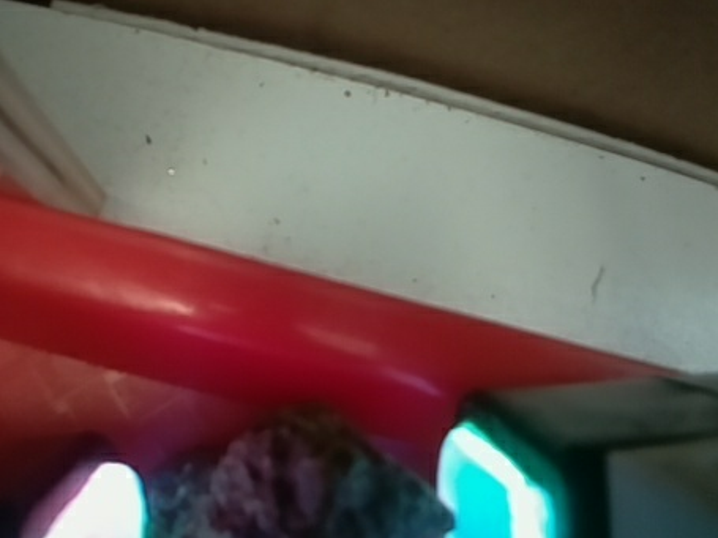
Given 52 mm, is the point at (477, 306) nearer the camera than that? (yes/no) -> No
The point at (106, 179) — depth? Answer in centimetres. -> 8.4 cm
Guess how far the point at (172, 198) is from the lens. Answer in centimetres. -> 8.6 cm
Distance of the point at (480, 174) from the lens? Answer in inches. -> 3.9 in
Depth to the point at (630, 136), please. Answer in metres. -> 0.104 m
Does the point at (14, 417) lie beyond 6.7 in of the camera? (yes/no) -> No
